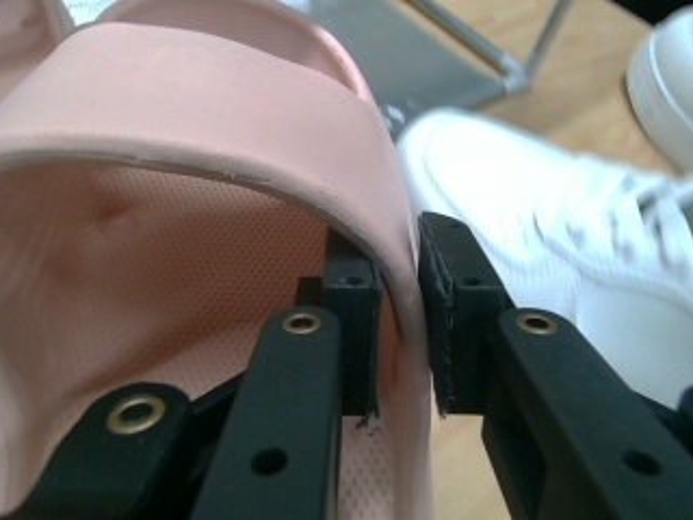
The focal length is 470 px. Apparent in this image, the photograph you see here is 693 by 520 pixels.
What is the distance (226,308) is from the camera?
14.8 centimetres

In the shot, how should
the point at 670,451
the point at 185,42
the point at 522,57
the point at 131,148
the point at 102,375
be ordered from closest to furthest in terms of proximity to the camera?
the point at 670,451, the point at 131,148, the point at 185,42, the point at 102,375, the point at 522,57

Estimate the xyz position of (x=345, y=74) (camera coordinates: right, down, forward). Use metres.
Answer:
(0.000, -0.061, 0.154)

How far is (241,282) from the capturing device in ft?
0.496

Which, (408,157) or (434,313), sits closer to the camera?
(434,313)

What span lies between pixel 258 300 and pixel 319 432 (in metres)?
0.096

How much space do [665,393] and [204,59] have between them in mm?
173

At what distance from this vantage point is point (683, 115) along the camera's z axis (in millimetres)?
302

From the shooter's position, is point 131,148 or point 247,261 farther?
point 247,261

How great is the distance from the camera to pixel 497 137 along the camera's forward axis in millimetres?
208

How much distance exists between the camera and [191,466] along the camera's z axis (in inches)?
2.47

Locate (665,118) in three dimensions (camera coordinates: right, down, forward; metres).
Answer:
(0.220, -0.098, 0.313)

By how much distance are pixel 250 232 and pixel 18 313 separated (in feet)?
0.219

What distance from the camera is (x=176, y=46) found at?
9.8 centimetres

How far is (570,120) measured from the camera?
32.5 centimetres

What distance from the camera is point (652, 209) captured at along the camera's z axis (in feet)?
0.533

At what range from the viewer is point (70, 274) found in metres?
0.143

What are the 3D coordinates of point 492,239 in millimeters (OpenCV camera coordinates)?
(56, -8, 176)

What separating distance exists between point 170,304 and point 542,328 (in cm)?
11.3

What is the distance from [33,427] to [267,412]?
0.091 metres

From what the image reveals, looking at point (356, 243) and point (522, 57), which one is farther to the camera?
point (522, 57)

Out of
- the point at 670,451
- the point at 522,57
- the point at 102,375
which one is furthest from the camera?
the point at 522,57
